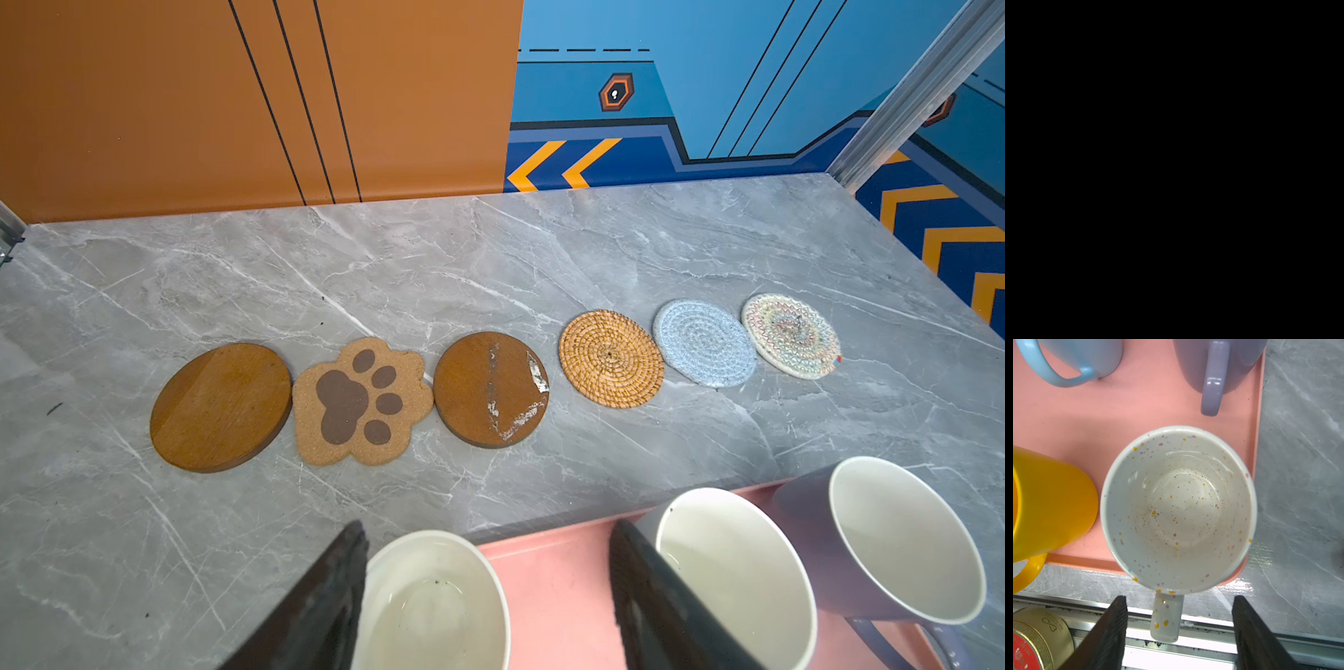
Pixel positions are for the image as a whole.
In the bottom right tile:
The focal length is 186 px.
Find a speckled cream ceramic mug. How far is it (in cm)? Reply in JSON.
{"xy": [1178, 508], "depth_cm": 19.1}
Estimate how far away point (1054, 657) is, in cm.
17.7
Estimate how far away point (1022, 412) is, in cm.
21.3
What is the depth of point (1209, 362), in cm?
13.0
